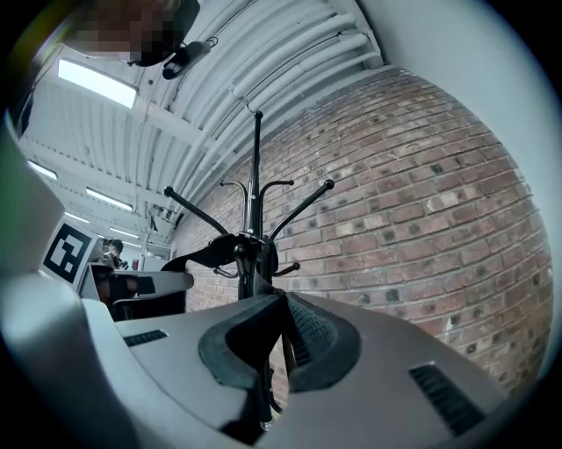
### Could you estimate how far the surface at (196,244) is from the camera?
approximately 56.1 inches

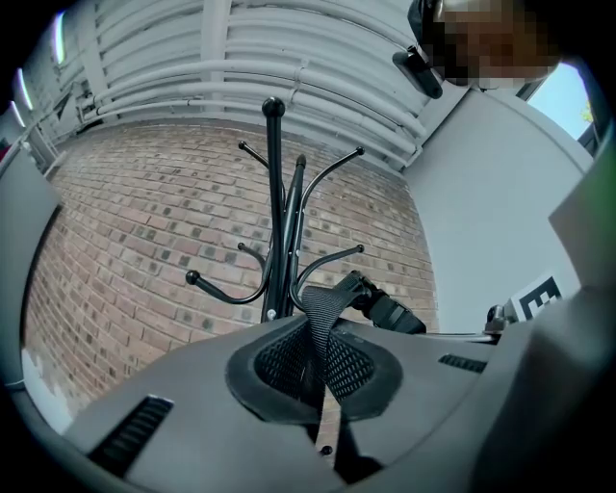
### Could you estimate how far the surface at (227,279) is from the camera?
approximately 17.7 inches

